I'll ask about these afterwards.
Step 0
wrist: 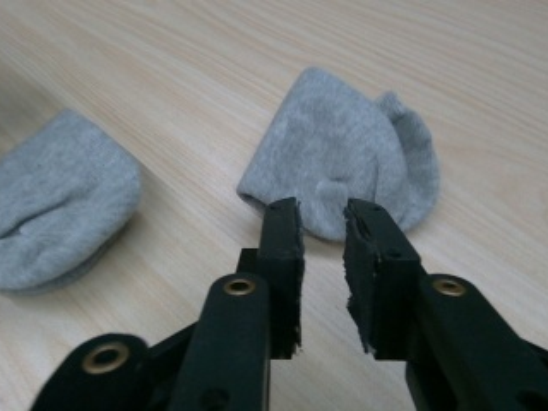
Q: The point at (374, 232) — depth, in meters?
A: 0.08
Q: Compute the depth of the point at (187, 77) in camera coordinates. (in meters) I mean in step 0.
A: 0.23
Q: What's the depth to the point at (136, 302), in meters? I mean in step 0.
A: 0.15
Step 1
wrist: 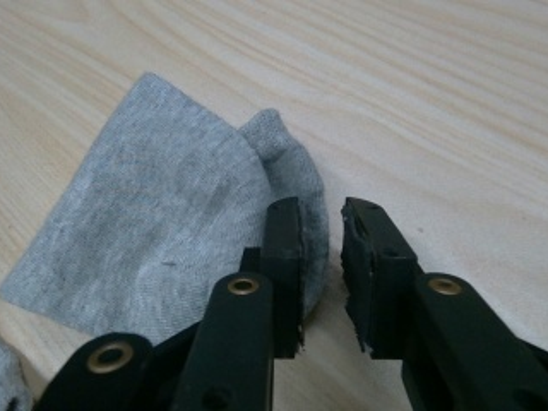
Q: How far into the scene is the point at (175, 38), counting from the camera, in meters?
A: 0.17
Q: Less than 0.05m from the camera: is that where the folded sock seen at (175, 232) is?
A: nope
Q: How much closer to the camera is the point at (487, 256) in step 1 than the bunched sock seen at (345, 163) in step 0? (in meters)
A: 0.04
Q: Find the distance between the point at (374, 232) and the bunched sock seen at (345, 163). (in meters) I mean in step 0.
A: 0.08
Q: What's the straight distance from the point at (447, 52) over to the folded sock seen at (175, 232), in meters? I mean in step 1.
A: 0.13
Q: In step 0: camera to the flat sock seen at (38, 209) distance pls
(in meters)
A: 0.16
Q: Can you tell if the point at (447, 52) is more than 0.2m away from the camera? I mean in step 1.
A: nope
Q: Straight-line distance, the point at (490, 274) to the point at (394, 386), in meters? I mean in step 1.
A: 0.04
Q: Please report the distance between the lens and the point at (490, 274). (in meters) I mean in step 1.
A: 0.11
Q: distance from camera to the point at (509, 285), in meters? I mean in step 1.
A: 0.11
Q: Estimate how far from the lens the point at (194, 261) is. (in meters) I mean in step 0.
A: 0.16
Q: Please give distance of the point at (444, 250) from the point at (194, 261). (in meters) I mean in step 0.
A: 0.11
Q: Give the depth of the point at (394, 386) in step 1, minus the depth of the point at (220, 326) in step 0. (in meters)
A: 0.04
